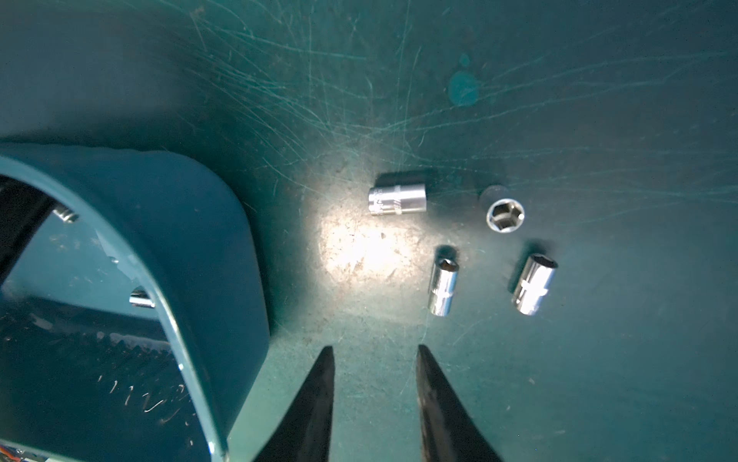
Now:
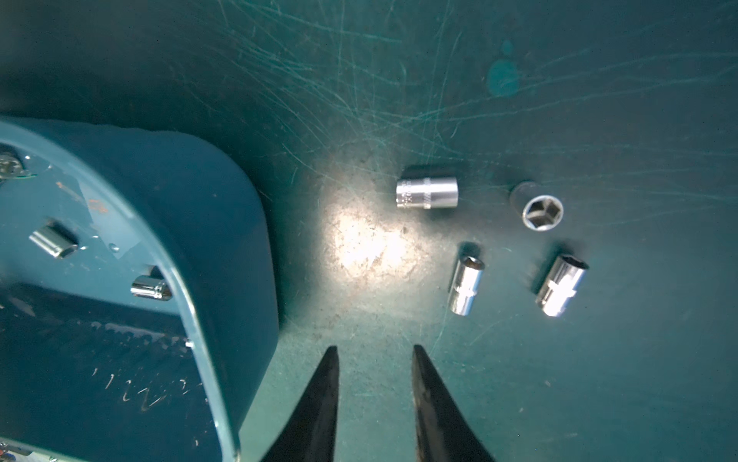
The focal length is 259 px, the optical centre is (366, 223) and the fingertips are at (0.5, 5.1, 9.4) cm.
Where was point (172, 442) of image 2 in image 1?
[170, 442]
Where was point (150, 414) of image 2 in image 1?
[150, 417]
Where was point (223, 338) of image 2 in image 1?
[207, 345]
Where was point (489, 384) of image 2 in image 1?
[475, 383]
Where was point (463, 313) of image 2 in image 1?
[442, 314]
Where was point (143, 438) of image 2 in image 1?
[142, 441]
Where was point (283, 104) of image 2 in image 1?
[261, 121]
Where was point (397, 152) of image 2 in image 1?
[370, 161]
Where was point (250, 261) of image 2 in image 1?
[235, 271]
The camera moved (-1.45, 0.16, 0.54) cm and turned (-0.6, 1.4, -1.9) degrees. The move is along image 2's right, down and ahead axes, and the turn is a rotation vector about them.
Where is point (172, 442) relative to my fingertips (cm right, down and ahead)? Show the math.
Same point in image 1: (170, 442)
Lens distortion: small
With the camera's turn undone = (170, 442) rotated by (0.6, -1.4, 1.9) degrees = (154, 435)
Shift in x = 154 - 172 = -18 px
Pixels from centre = 154 - 366 = -212 px
Depth = (focal length * move right - pixels from centre * move ahead) / shift = (259 * (-1.45) - (-212) * 0.54) / (-18) = (-375.55 - (-114.48)) / (-18) = -261.07 / (-18) = 14.5 cm
Right of the camera ≈ -10.9 cm
Down from the camera ≈ 11.4 cm
From the fingertips = (right, down, depth) - fingertips = (-10.9, 11.4, 14.5) - (0.5, 5.1, 9.4) = (-11.4, 6.3, 5.1) cm
Between the fingers? no
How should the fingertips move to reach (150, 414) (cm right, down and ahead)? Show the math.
Same point in image 1: (150, 417)
Lens distortion: small
With the camera's turn undone = (150, 417) rotated by (0.6, -1.4, 1.9) degrees = (134, 409)
Shift in x = 134 - 150 = -16 px
Pixels from centre = 134 - 366 = -232 px
Depth = (focal length * move right - pixels from centre * move ahead) / shift = (259 * (-1.45) - (-232) * 0.54) / (-16) = (-375.55 - (-125.28)) / (-16) = -250.27 / (-16) = 15.6 cm
Right of the camera ≈ -13.1 cm
Down from the camera ≈ 10.7 cm
From the fingertips = (right, down, depth) - fingertips = (-13.1, 10.7, 15.6) - (0.5, 5.1, 9.4) = (-13.6, 5.6, 6.2) cm
Between the fingers? no
